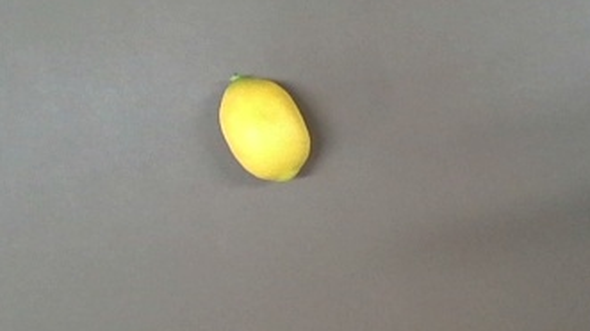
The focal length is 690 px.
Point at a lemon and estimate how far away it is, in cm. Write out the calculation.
Position in the image: (262, 123)
Opposite edges: (238, 77), (289, 179)
Apparent span = sqrt((289 - 238)**2 + (179 - 77)**2) = 114 px
Real span ~ 9.0 cm
Distance = focal length * real span / apparent span = 690 * 9.0 / 114 = 54.5 cm
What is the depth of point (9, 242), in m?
0.597
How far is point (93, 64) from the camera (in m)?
0.579
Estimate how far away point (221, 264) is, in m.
0.599
